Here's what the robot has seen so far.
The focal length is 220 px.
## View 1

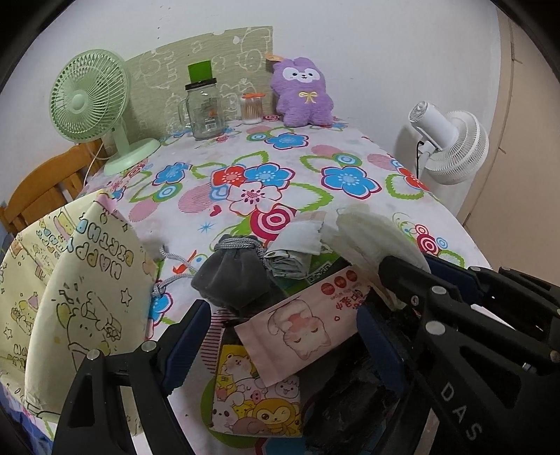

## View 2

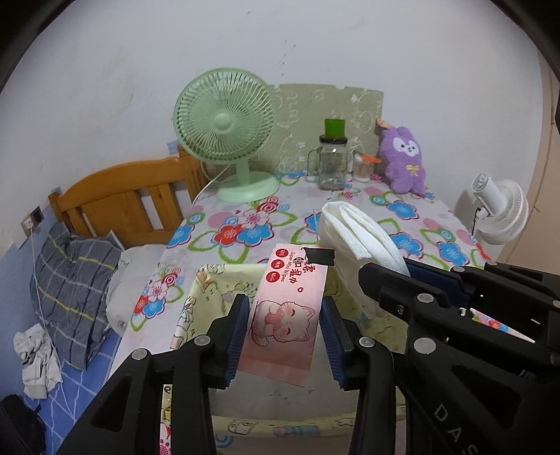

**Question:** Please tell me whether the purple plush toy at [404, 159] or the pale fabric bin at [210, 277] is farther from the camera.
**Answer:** the purple plush toy

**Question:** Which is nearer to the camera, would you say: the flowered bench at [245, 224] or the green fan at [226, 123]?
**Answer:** the green fan

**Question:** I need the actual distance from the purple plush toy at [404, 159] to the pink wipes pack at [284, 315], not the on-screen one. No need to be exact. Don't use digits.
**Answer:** five hundred eighty-six millimetres

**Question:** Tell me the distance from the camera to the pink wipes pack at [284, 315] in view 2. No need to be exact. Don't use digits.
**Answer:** one hundred twelve millimetres

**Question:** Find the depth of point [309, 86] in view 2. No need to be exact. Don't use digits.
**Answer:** four hundred eighty-eight millimetres

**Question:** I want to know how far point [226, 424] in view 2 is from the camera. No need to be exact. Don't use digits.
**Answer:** ninety-nine millimetres

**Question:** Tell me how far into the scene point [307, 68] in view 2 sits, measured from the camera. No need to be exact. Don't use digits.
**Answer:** four hundred forty-nine millimetres

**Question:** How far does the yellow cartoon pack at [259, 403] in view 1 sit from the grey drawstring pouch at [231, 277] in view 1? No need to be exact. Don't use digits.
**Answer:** eighty-two millimetres

